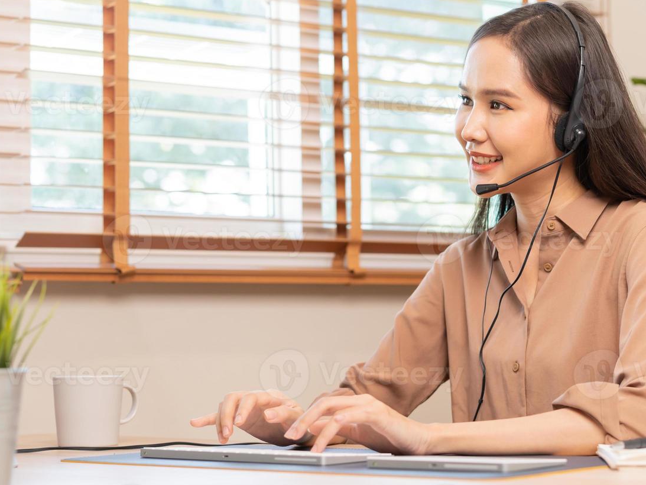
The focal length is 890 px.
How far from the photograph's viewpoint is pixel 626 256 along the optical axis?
4.47ft

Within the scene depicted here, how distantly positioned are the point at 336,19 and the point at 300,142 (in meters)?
0.36

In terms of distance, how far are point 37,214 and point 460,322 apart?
3.37 ft

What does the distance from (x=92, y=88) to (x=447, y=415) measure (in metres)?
1.31

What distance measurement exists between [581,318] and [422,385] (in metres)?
0.33

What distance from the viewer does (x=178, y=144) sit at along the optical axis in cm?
221

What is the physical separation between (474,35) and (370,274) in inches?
34.8

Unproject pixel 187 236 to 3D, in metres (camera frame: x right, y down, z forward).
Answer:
(-0.33, -0.01, 2.13)

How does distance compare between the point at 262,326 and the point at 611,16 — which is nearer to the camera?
the point at 262,326

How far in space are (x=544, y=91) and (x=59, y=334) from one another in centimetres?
118

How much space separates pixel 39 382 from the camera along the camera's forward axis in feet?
6.41

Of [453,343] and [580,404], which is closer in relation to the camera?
[580,404]

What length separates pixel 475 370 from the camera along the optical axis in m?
1.53

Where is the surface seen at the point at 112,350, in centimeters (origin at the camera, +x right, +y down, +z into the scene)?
(-49, 25, 204)

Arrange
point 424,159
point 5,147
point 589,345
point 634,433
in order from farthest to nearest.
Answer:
1. point 424,159
2. point 5,147
3. point 589,345
4. point 634,433

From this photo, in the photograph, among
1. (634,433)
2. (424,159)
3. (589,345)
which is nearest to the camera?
(634,433)

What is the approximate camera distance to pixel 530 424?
1044mm

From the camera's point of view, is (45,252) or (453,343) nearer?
(453,343)

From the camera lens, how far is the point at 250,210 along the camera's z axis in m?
2.31

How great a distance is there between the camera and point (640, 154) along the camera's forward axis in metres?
1.48

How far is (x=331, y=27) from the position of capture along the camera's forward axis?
2.39 m

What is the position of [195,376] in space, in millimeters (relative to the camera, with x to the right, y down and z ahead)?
(-310, 325, 2146)

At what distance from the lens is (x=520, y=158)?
1.47 metres
